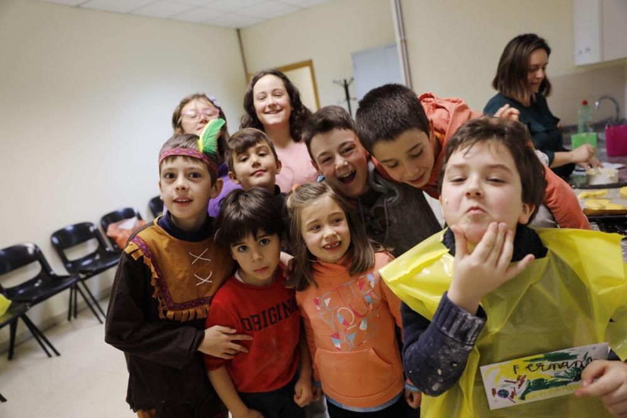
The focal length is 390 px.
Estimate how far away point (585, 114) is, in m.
3.195
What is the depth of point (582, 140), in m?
2.687
